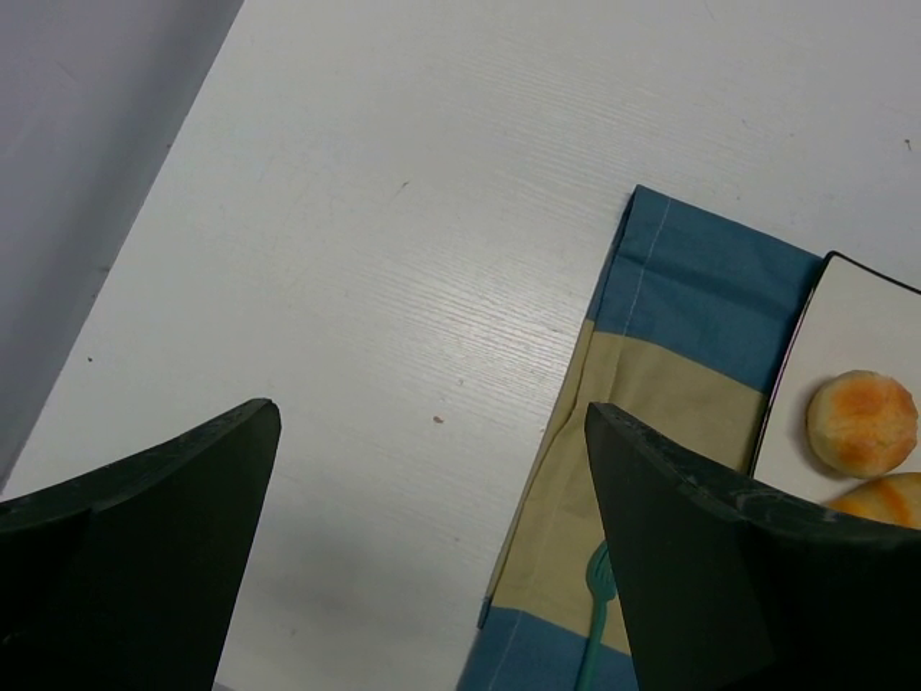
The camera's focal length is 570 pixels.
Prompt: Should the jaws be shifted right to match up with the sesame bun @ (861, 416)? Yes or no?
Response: Yes

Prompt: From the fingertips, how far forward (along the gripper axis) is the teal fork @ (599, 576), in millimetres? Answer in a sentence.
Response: The approach-axis offset between the TCP and the teal fork @ (599, 576) is 38 mm.

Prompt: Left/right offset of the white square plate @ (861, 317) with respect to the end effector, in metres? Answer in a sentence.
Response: Seen from the wrist camera, the white square plate @ (861, 317) is offset from the fingertips by 0.288 m right.

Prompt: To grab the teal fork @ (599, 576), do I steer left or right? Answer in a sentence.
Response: With the gripper as reference, the teal fork @ (599, 576) sits to the right.

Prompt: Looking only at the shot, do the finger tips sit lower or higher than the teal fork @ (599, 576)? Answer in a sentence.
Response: In the shot, the finger tips appear higher than the teal fork @ (599, 576).

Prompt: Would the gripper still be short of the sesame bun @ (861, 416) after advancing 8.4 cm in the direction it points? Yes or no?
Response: Yes

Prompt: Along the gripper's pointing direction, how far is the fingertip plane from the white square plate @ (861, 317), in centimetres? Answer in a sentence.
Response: The approach depth from the fingertips to the white square plate @ (861, 317) is about 18.3 cm.

